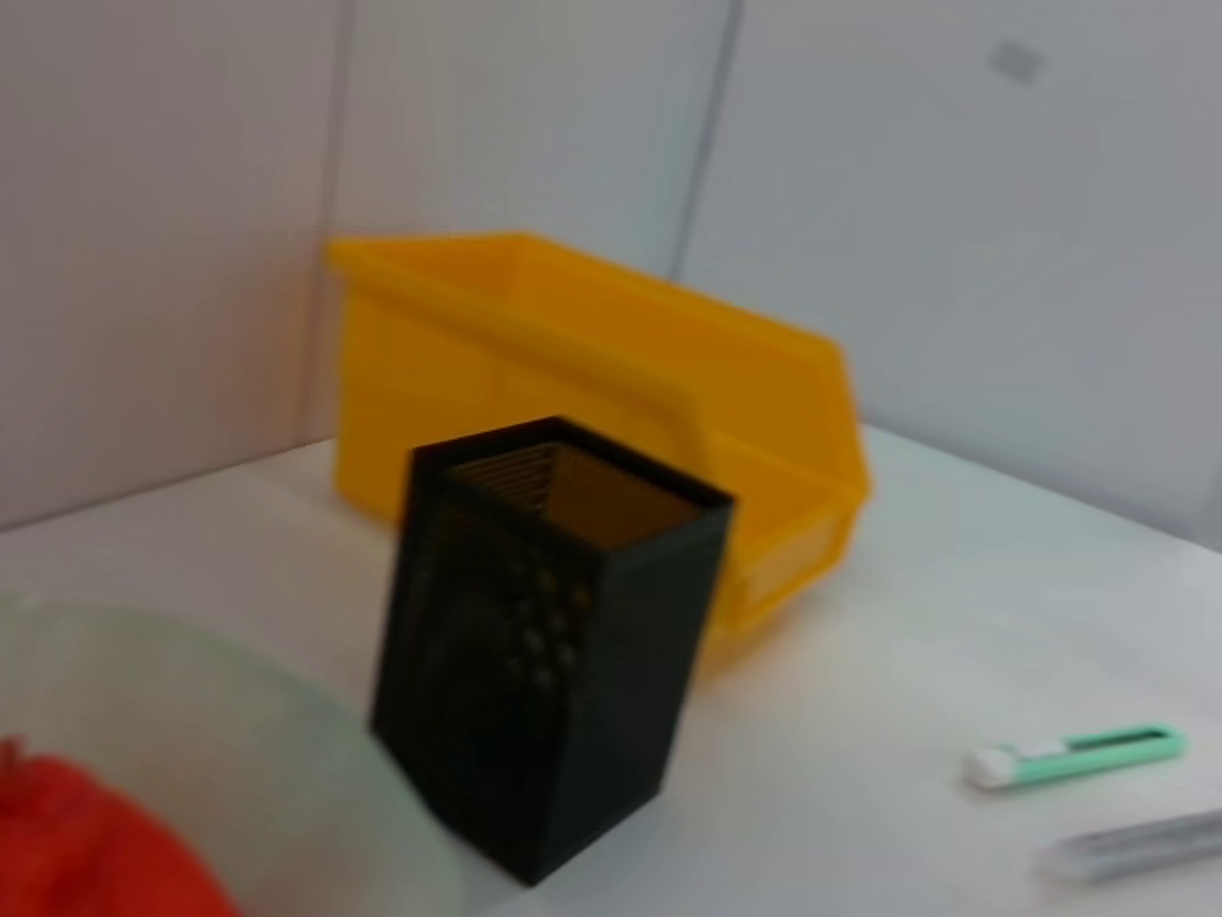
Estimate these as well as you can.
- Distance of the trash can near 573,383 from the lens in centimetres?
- approx. 43.9 centimeters
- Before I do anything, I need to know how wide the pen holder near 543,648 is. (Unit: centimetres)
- approx. 9.6 centimeters
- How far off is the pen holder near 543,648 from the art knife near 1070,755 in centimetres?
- approx. 24.7 centimeters
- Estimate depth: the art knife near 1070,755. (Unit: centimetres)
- approx. 44.9 centimeters
